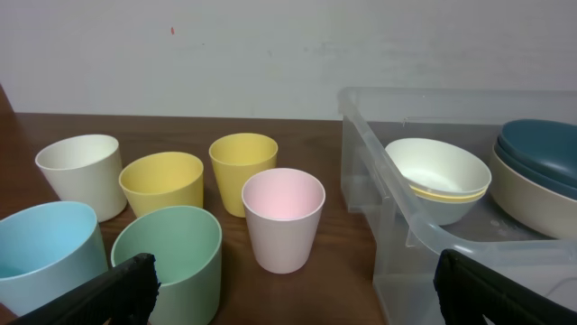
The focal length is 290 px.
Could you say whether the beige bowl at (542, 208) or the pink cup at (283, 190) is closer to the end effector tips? the pink cup
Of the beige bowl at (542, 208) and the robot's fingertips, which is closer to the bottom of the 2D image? the robot's fingertips
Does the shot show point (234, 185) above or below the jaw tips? above
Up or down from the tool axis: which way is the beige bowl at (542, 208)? down
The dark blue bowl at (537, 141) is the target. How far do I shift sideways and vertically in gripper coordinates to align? 28.2 cm right / 5.0 cm down
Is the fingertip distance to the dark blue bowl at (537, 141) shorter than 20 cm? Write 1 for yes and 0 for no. 0
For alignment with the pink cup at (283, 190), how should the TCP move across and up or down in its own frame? 0.7 cm left / 8.7 cm down
